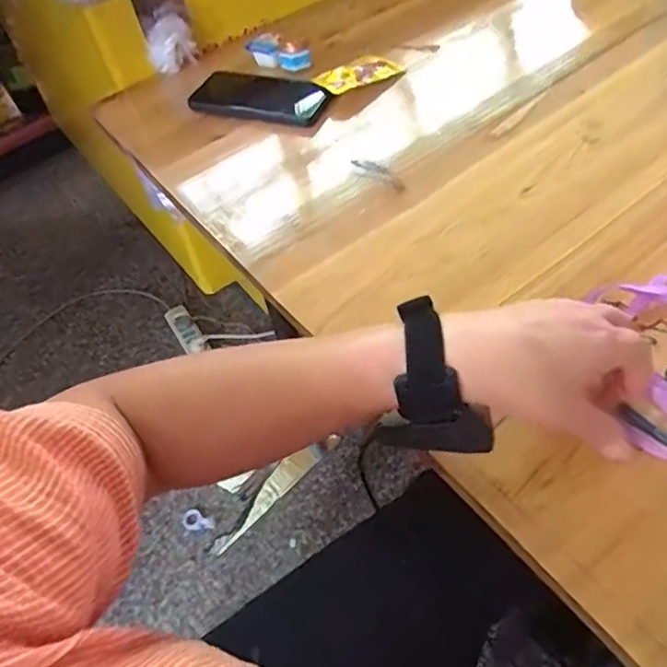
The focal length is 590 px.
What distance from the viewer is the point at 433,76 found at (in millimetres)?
700

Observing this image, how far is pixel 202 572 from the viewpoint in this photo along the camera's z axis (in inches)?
43.81

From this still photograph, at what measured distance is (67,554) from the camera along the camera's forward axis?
0.248 meters

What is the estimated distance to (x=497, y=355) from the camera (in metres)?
0.327

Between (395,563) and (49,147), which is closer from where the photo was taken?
(395,563)

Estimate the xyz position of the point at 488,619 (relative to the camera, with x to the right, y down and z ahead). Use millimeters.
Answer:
(150, 276, 571)

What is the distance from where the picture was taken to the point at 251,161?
24.20 inches

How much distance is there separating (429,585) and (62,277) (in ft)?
4.768

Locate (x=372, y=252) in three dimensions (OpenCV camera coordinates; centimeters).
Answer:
(3.4, -7.1, 52.1)

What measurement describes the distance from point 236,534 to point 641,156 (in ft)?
3.067

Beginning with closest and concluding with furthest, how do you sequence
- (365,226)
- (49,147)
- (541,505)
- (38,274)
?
1. (541,505)
2. (365,226)
3. (38,274)
4. (49,147)

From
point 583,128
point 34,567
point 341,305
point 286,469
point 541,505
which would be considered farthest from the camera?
point 286,469

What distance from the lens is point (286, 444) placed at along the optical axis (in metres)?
0.375

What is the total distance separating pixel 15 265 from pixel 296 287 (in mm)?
1410

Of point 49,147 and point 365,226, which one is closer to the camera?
point 365,226

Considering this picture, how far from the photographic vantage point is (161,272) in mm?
1586

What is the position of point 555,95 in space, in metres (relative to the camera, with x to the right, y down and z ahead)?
(0.236, -0.254, 0.631)

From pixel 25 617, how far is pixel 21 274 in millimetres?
1651

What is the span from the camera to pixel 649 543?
34.6cm

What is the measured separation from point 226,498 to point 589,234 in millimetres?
904

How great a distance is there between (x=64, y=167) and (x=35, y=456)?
1961mm

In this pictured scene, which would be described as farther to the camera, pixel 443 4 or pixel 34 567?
pixel 443 4

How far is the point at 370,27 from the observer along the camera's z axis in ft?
2.593
